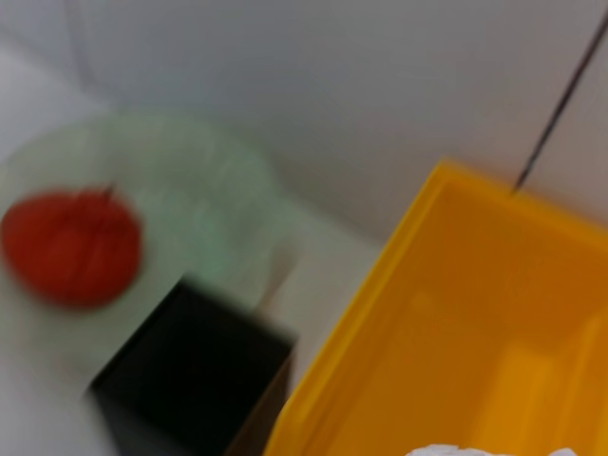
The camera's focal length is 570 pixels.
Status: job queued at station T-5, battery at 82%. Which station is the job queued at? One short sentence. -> The job is queued at station T-5.
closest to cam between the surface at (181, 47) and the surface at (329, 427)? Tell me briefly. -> Should be the surface at (329, 427).
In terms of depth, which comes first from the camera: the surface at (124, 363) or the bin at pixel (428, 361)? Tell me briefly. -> I'd say the surface at (124, 363).
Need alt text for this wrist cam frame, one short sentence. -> A blurry view of a red object on a pale green plate or bag, a black open-topped box and a yellow-orange bin against a pale wall.
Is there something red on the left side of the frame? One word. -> Yes
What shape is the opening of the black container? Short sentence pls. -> The black container has a roughly square opening.
